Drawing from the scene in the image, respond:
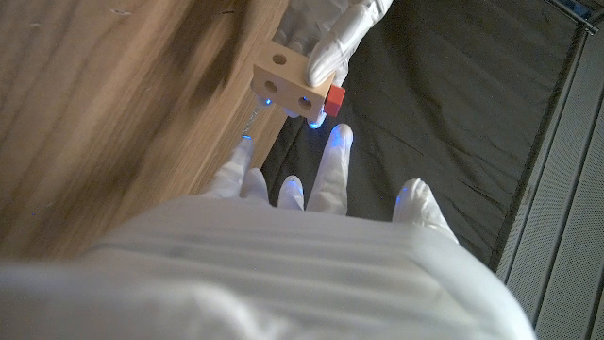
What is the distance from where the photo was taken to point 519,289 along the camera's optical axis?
1097 mm

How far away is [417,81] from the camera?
28.29 inches

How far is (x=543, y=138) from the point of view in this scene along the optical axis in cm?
73.5

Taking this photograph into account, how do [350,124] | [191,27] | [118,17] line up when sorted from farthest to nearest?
[350,124]
[191,27]
[118,17]

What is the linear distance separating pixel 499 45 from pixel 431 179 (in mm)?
518

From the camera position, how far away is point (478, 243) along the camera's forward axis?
0.685 metres

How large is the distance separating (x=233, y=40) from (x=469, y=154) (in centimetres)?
79.7

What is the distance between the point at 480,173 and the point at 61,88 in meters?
0.945

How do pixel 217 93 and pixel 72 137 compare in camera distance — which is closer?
pixel 72 137

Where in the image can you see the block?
[286, 80]

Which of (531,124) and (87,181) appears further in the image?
(531,124)

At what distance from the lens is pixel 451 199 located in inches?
27.33

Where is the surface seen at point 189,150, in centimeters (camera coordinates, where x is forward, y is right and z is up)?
(26.9, -15.0, 3.2)

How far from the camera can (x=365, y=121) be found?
69.5 centimetres

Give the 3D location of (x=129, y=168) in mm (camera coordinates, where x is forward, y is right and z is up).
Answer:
(196, -164, 7)

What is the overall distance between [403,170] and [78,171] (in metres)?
0.723

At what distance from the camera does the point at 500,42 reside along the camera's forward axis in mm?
745

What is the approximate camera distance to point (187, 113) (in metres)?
0.236
